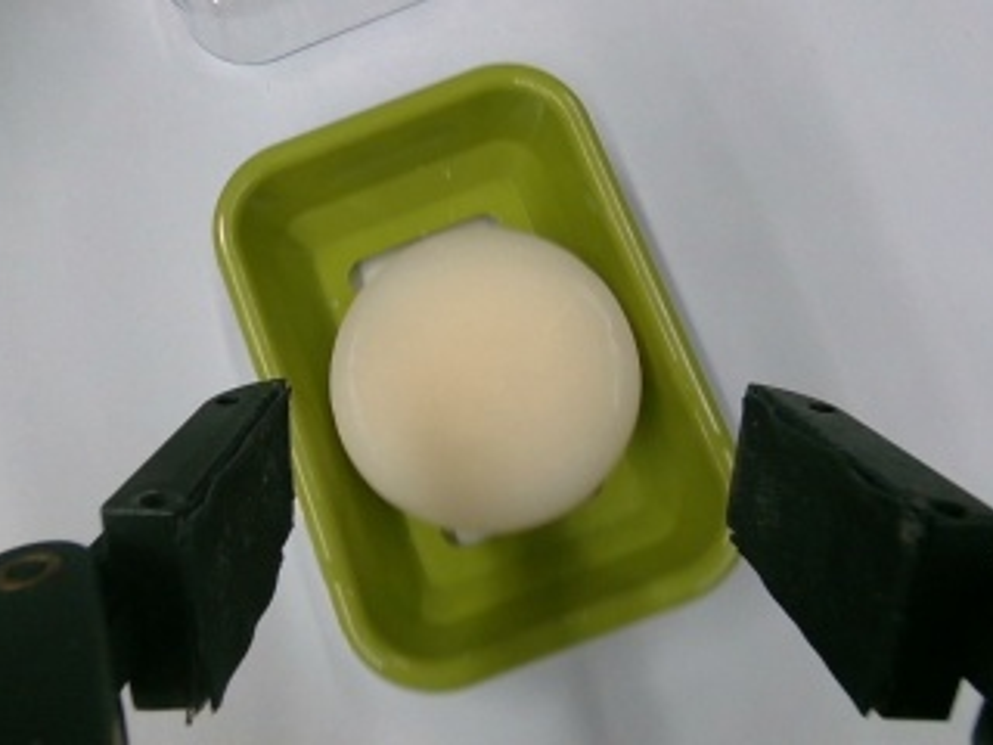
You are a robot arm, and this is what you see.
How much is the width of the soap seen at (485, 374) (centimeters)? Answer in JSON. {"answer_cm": 6.5}
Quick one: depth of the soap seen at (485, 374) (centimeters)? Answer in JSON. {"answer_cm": 13.8}
